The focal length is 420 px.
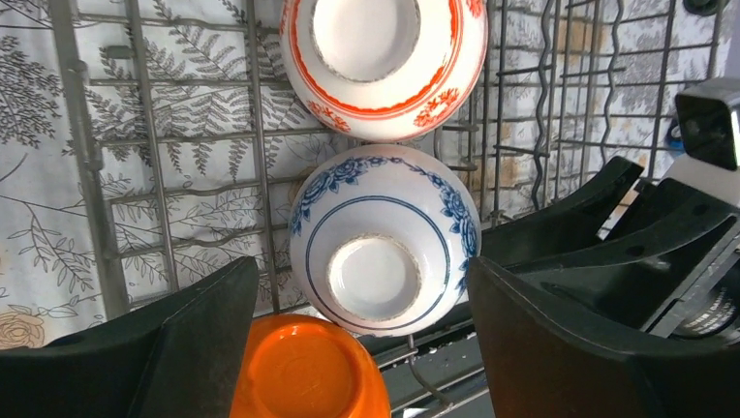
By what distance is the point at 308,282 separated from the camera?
0.22m

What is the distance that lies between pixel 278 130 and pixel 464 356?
0.27m

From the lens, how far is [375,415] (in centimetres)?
20.1

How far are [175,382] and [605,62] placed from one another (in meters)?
0.48

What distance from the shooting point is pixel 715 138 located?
0.21 metres

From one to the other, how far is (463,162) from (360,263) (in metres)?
0.17

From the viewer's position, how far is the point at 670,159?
54.1 cm

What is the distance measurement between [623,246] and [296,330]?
0.17 meters

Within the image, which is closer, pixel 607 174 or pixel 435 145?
pixel 607 174

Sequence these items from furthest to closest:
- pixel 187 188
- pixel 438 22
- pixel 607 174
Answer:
pixel 607 174
pixel 187 188
pixel 438 22

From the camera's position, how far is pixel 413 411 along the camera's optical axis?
0.37 meters

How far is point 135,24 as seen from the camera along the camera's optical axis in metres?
0.20

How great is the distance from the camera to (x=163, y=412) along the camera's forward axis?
3.12 inches

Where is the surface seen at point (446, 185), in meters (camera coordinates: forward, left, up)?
(0.225, -0.041, 0.013)

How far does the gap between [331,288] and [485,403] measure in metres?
0.30

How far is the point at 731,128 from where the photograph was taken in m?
0.20

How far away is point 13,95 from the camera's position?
18.4cm

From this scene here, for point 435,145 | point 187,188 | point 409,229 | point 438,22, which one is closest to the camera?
point 438,22

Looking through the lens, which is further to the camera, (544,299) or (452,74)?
(452,74)

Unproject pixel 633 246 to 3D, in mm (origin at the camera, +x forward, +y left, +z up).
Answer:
(198, -127, -18)

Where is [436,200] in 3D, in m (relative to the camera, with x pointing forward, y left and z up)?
(0.214, -0.034, 0.004)

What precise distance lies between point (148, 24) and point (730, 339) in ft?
1.15

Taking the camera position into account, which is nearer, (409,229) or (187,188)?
(409,229)
